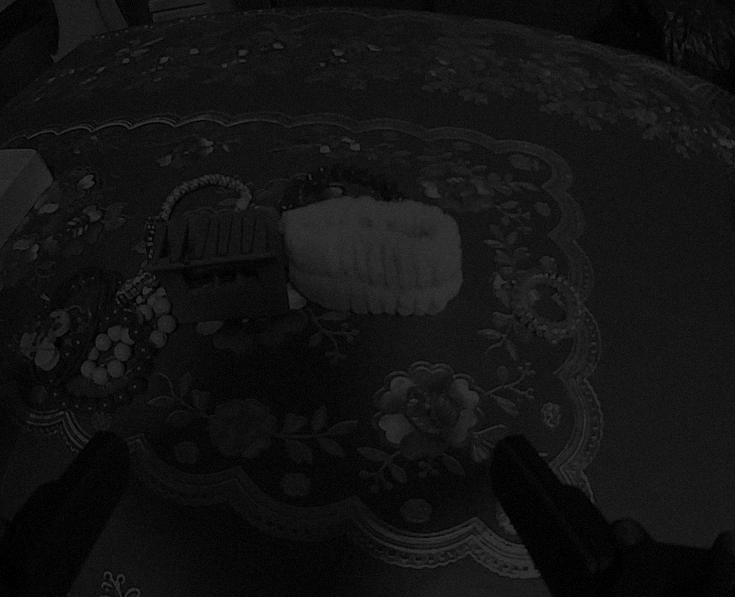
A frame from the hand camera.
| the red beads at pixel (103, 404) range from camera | 184 mm |
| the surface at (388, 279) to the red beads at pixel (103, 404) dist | 153 mm |
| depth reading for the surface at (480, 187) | 270 mm |
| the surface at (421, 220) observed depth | 191 mm |
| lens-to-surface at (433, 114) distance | 318 mm |
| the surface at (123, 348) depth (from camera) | 193 mm |
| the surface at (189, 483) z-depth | 168 mm |
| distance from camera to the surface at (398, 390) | 195 mm |
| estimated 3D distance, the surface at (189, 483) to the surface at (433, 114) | 301 mm |
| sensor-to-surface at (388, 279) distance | 192 mm |
